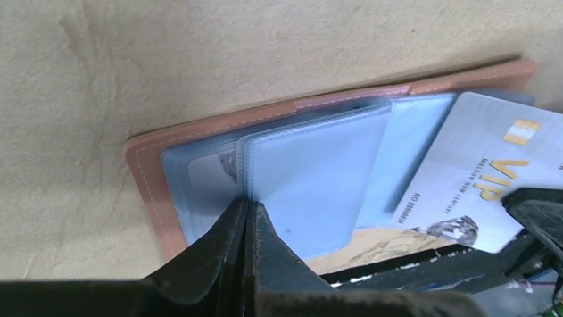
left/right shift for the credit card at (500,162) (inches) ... right: 4.1
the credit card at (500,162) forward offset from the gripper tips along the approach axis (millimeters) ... 17
